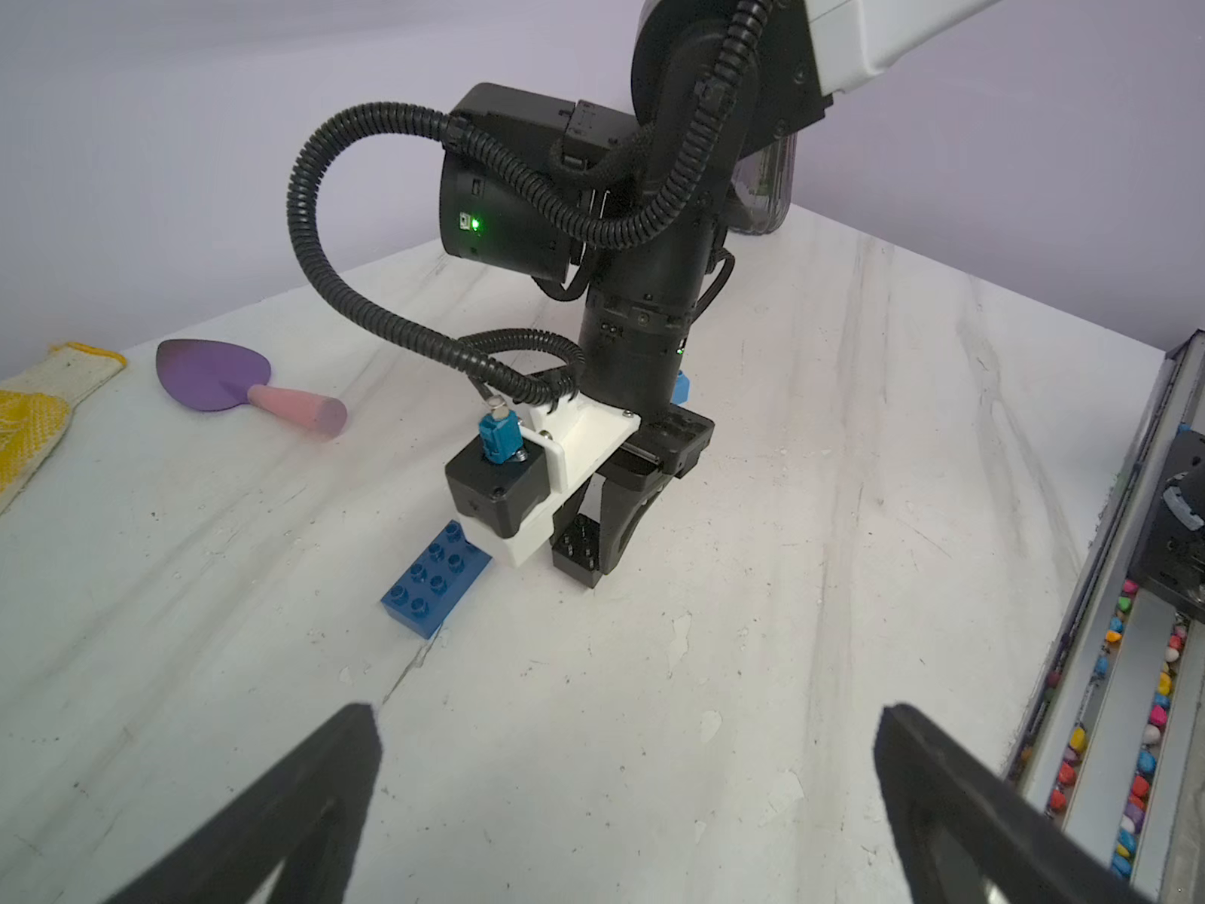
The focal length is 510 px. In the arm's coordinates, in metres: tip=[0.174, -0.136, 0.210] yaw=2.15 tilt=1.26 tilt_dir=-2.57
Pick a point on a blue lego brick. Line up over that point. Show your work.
Blue lego brick: at (428, 591)
Spot straight below the gripper: (625, 890)
Offset right in the image ~ -0.123 m
Offset up in the image ~ 0.131 m
Image right, in the arm's axes = (cos(yaw), sin(yaw)) = (cos(2.15), sin(2.15)) = (-0.547, 0.837)
Image up, in the arm's axes = (-sin(yaw), cos(yaw)) = (-0.837, -0.547)
Move = offset right * image right + offset up * image up = -0.123 * (-0.547, 0.837) + 0.131 * (-0.837, -0.547) = (-0.042, -0.175) m
Target = tip + move = (0.174, -0.136) + (-0.042, -0.175) = (0.132, -0.311) m
Length of the move = sqrt((-0.042)**2 + (-0.175)**2) = 0.180 m
Lined up to begin with (within 0.02 m)? 0.180 >= 0.02, so no
